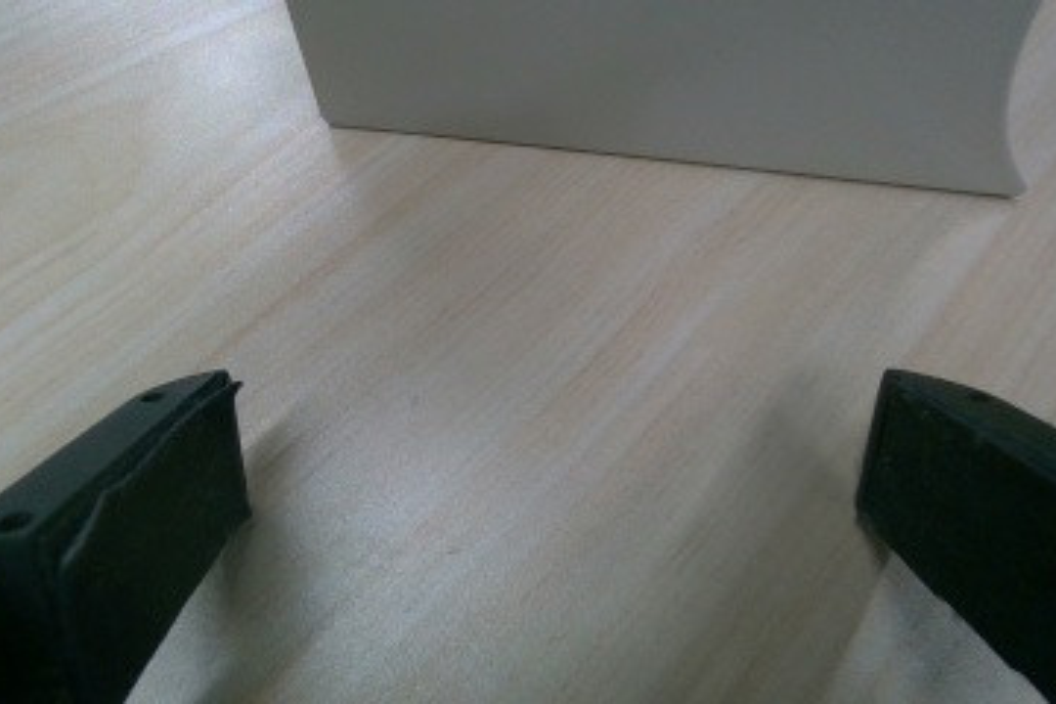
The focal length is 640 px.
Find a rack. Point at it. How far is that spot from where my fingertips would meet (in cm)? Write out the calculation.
Where the fingertips would meet: at (541, 394), depth: about 11.4 cm
Rack: at (664, 89), depth: about 11.7 cm
Forward = object depth - fingertip depth = 11.7 - 11.4 = 0.3 cm
Right of the fingertips: about 2.3 cm
Down from the fingertips: about -5.6 cm
Straight-line distance = sqrt(forward^2 + right^2 + down^2) = sqrt(0.3^2 + 2.3^2 + (-5.6)^2) = 6.1 cm
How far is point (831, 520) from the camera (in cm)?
9.8
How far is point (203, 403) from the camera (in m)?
0.076
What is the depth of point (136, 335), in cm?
11.2
